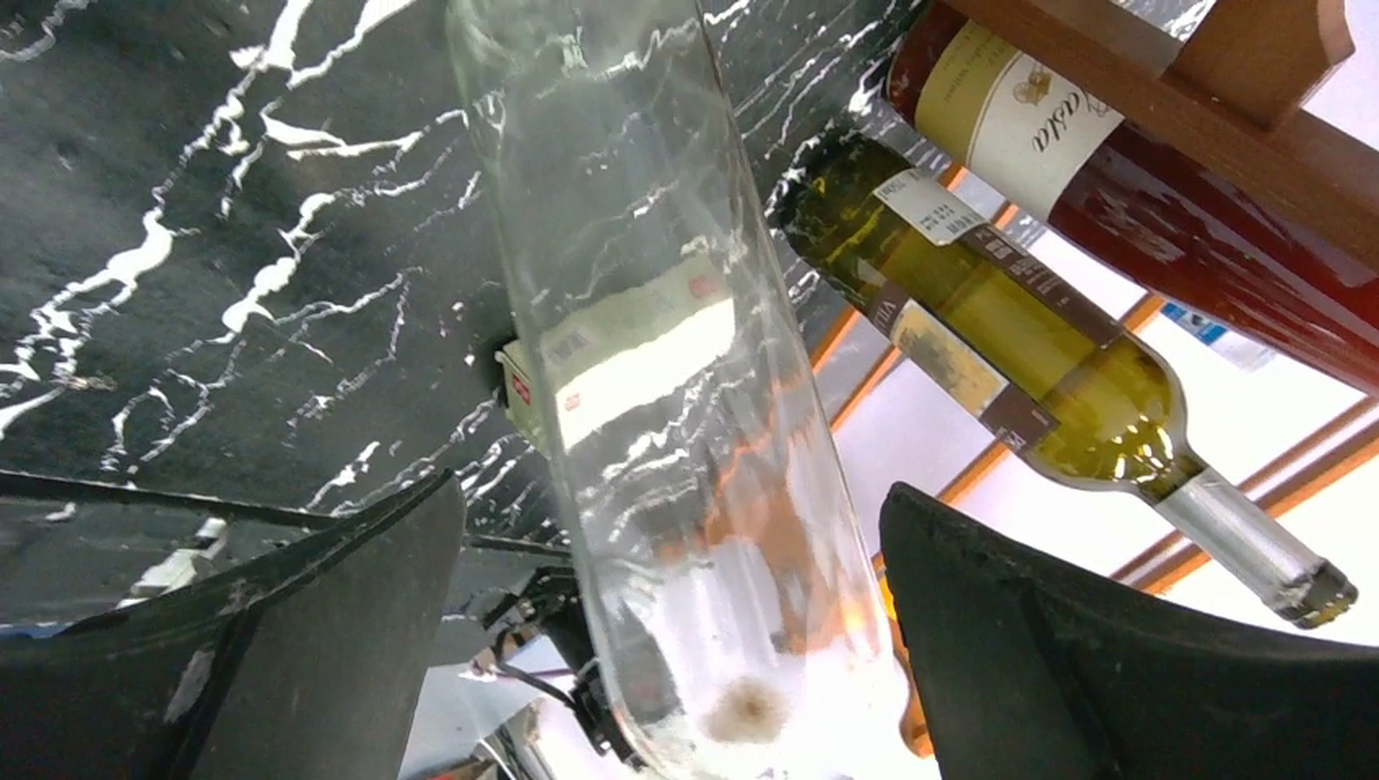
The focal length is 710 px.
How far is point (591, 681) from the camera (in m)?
0.589
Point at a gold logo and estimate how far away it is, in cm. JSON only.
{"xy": [1031, 90], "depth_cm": 29.5}
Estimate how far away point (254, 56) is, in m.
0.161
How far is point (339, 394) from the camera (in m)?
0.261
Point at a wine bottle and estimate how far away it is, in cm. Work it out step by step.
Position in the image: (1065, 385)
Edges: (1020, 455), (1123, 329)
Apparent span = √((1123 − 1020)² + (455 − 329)²) = 163 px
True span ≈ 6.9 cm
Depth = focal length × true span / apparent span = 710 × 6.9 / 163 = 30.1 cm
